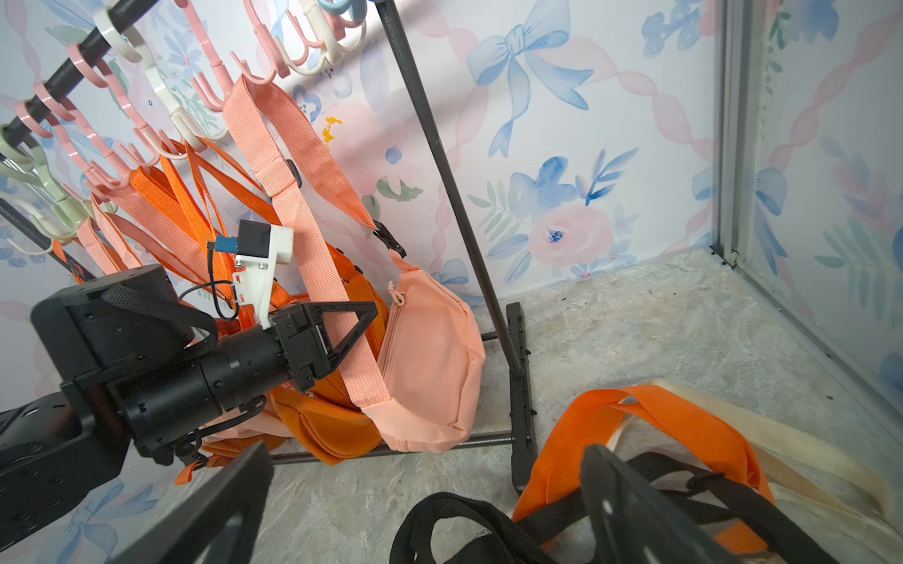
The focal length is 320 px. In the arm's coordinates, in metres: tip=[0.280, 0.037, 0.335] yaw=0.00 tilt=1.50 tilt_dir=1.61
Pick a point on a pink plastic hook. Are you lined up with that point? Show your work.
Pink plastic hook: pixel (217, 74)
Spot straight below the gripper: below the image
Gap right in the image ~ -0.153 m
Gap up in the image ~ 0.303 m
Image right, in the arm's axes = (cos(yaw), sin(yaw)) = (cos(0.00), sin(0.00)) = (1.000, 0.000)
Image up, in the arm's axes = (-sin(yaw), cos(yaw)) = (0.000, 1.000)
Move = gap right * image right + gap up * image up = -0.153 * (1.000, 0.000) + 0.303 * (0.000, 1.000) = (-0.153, 0.303) m
Goal = tip + move = (0.280, 0.037) + (-0.153, 0.303) = (0.127, 0.340) m
Distance to move = sqrt((-0.153)**2 + 0.303**2) = 0.339 m
Lined up (within 0.02 m)? 0.339 >= 0.02, so no
